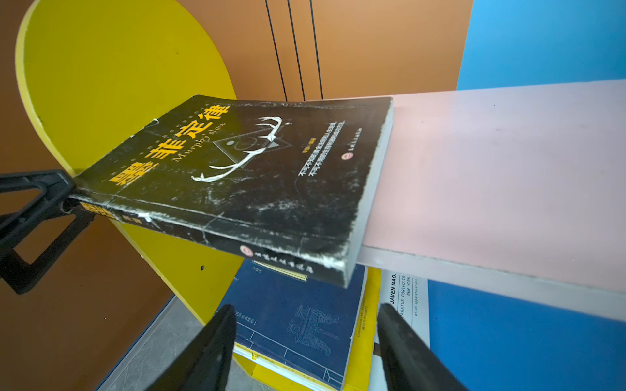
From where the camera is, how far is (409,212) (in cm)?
10.5

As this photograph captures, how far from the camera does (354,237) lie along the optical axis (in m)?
0.079

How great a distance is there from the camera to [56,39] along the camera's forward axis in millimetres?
149

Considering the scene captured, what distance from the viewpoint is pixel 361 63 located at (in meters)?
0.330

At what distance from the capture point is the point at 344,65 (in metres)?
0.340

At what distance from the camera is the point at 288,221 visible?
0.285 feet

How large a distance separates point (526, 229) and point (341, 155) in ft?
0.267

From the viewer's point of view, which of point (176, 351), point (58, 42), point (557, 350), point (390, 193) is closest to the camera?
point (390, 193)

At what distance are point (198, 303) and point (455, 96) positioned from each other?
34.8cm

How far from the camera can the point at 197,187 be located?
11.8 cm

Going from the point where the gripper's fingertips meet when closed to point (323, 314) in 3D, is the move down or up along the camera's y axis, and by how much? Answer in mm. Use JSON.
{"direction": "down", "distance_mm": 93}

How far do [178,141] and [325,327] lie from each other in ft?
0.788

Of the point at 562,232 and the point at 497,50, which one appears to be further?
the point at 497,50

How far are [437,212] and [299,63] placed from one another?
0.340 metres

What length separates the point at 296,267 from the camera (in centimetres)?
7.7

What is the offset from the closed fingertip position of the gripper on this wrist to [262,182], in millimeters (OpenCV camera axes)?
(-21, -54, 16)

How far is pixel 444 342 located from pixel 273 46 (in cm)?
46.2

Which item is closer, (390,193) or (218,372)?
(218,372)

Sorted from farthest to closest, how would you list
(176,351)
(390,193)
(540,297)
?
(176,351) → (390,193) → (540,297)

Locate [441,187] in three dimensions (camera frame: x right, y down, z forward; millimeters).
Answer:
(70, -1, 113)

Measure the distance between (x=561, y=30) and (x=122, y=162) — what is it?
44.7 cm

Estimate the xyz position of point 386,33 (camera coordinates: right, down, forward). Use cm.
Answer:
(11.0, -19.9, 29.8)

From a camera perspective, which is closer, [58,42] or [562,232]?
[562,232]

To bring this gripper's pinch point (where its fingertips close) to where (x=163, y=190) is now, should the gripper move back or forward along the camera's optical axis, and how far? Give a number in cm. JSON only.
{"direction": "forward", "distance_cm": 2.8}

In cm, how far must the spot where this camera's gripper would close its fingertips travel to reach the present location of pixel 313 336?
19.7

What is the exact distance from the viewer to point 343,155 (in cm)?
11.5

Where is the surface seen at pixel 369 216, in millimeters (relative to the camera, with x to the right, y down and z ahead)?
(31, 12, 106)
